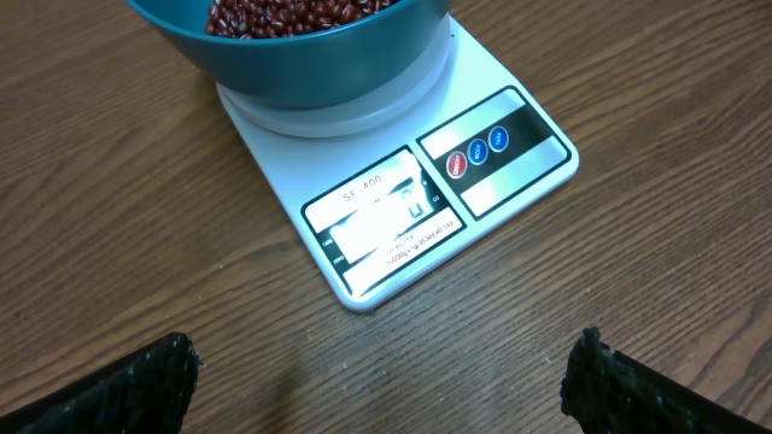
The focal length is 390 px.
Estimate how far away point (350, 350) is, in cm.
19.5
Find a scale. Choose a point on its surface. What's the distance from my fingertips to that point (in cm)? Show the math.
Where the fingertips would meet: at (384, 357), depth ≈ 9.5 cm
Scale: at (405, 168), depth ≈ 21.1 cm
Forward = object depth - fingertip depth = 21.1 - 9.5 = 11.6 cm
Right of the fingertips ≈ 1.0 cm
Down from the fingertips ≈ -6.1 cm
Total distance = √(forward² + right² + down²) = √(11.6² + 1.0² + (-6.1)²) = 13.1 cm
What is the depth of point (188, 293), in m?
0.212
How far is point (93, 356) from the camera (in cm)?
20.1
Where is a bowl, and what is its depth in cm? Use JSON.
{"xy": [309, 71], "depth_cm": 15.9}
